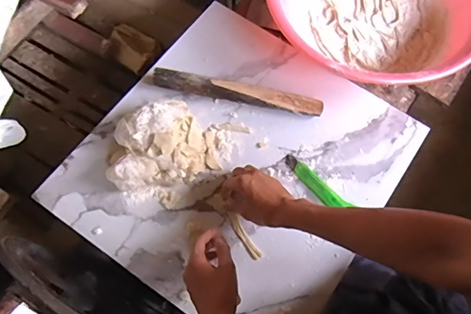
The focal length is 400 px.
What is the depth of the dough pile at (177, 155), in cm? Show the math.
Endpoints: (115, 126), (227, 172)
Real span ≈ 20.2 cm
Span in pixels = √((227 − 115)² + (172 − 126)²) = 121 px
Depth = focal length × real span ÷ span in pixels = 400 × 20.2 ÷ 121 = 66.8 cm
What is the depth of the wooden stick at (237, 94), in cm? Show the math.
Endpoints: (151, 76), (323, 108)
Real span ≈ 31.5 cm
Span in pixels = √((323 − 151)² + (108 − 76)²) = 175 px
Depth = focal length × real span ÷ span in pixels = 400 × 31.5 ÷ 175 = 72.0 cm
